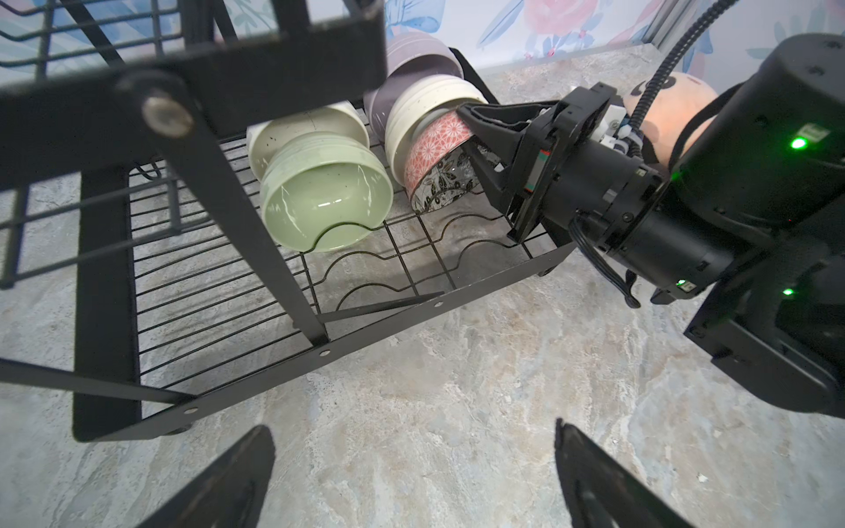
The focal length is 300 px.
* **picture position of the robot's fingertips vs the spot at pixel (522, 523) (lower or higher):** higher
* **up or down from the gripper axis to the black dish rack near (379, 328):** down
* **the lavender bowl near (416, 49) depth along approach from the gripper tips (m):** 0.279
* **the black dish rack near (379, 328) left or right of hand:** left
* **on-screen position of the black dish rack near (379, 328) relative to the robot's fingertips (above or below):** above
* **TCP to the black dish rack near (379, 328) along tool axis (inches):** 5.0
